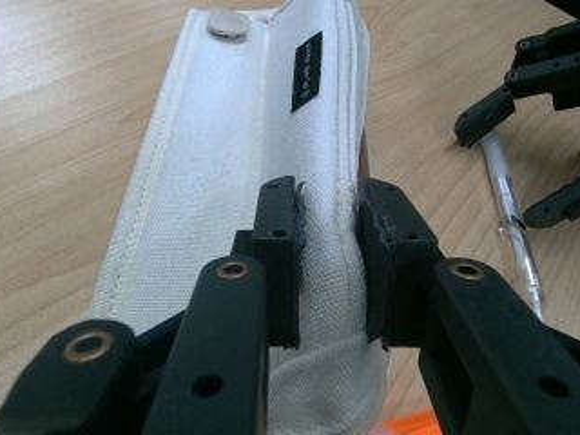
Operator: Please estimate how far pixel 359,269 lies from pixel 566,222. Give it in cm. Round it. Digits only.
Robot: 22
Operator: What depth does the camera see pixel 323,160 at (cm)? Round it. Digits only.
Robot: 12
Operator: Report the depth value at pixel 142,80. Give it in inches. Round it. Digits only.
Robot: 9
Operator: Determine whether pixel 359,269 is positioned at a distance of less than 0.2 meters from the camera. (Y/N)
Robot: Y
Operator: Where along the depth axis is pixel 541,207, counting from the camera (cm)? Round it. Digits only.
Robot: 21
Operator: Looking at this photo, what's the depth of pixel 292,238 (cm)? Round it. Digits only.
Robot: 8
